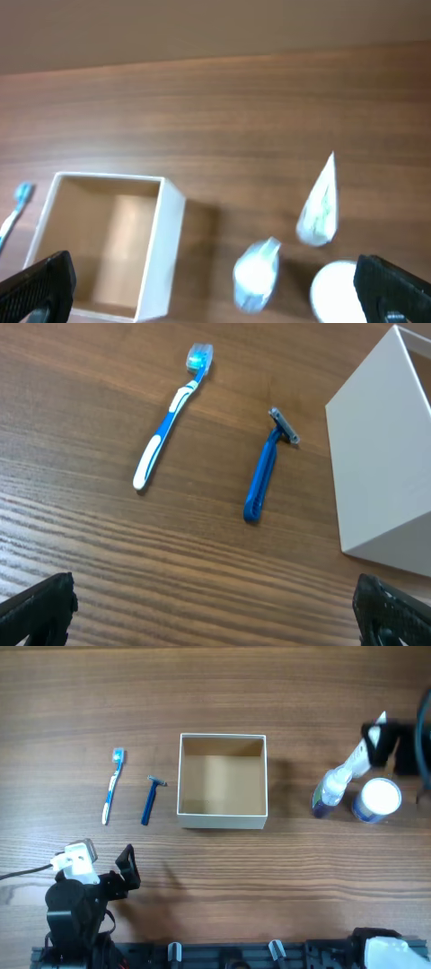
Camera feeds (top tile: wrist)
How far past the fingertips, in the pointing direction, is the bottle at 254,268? 144 mm
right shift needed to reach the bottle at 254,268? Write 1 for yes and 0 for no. 1
